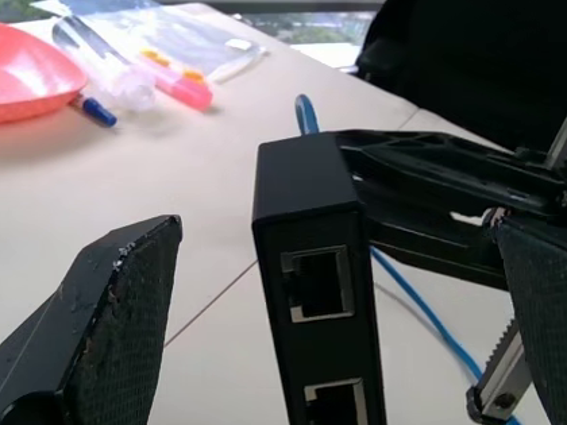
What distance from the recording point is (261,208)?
0.319 feet

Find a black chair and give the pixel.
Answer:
(504,6)

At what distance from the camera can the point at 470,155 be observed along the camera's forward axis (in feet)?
0.407

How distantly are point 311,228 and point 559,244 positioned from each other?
39 mm

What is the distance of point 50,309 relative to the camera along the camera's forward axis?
6.8 centimetres

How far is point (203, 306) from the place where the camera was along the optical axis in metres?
0.301

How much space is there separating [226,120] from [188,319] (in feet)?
0.910

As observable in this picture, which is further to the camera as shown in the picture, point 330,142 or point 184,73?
point 184,73

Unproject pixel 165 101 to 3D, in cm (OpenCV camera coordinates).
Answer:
(-11.4, -10.7, 51.5)

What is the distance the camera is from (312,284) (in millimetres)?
97

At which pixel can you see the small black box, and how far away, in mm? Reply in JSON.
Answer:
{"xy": [315, 317], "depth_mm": 98}

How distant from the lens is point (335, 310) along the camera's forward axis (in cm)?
9.7

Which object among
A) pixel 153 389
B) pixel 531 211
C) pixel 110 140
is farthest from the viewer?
pixel 110 140

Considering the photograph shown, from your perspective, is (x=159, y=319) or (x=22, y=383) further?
(x=159, y=319)

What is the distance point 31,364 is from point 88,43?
19.59 inches

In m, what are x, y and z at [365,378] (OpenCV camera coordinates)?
(0.015, 0.031, 0.100)

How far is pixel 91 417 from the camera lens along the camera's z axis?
0.063 metres

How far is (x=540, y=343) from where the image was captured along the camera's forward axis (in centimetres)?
8.6

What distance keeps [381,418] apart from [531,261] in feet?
0.135
